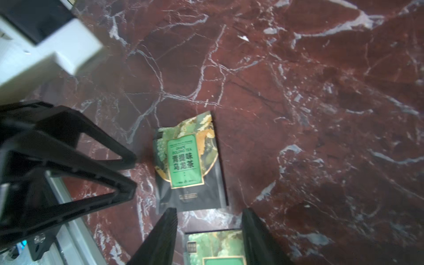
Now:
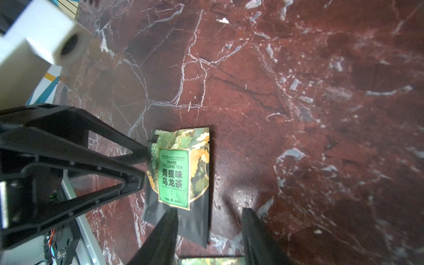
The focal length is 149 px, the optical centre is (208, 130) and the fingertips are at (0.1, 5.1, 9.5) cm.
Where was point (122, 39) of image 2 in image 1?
[137, 31]
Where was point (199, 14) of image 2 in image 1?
[222, 28]
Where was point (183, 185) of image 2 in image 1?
[194, 164]
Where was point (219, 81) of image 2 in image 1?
[236, 86]
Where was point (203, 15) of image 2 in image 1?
[225, 29]
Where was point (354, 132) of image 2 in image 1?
[336, 136]
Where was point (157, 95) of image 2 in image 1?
[173, 88]
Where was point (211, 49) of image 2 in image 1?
[231, 58]
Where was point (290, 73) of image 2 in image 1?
[295, 89]
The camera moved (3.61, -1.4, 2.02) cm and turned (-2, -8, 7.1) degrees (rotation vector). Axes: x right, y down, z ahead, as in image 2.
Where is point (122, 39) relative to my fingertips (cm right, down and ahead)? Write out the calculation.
Match in image 1: (137, 31)
Lens distortion: small
Without the rotation = (137, 31) rotated by (2, 8, -7.1) degrees = (149, 38)
Shift in x = 149 − 122 = 27 px
Pixels from centre = 149 − 208 = -59 px
Depth = (focal length × move right − pixels from centre × move ahead) / shift = (149 × 3.61 − (-59) × 2.02) / 27 = (537.89 − (-119.18)) / 27 = 657.07 / 27 = 24.3 cm
Right of the camera ≈ -14.1 cm
Down from the camera ≈ -13.8 cm
Offset = (right, down, depth) − fingertips = (-14.1, -13.8, 24.3) − (0.1, 5.1, 9.5) = (-14.2, -18.9, 14.8) cm
Between the fingers? no
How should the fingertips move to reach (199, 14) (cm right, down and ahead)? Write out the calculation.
Match in image 1: (222, 28)
Lens distortion: small
Without the rotation = (222, 28) rotated by (2, 8, -7.1) degrees = (230, 16)
Shift in x = 230 − 199 = 31 px
Pixels from centre = 230 − 208 = 22 px
Depth = (focal length × move right − pixels from centre × move ahead) / shift = (149 × 3.61 − 22 × 2.02) / 31 = (537.89 − 44.44) / 31 = 493.45 / 31 = 15.9 cm
Right of the camera ≈ -1.0 cm
Down from the camera ≈ -11.5 cm
Offset = (right, down, depth) − fingertips = (-1.0, -11.5, 15.9) − (0.1, 5.1, 9.5) = (-1.1, -16.6, 6.4) cm
Between the fingers? no
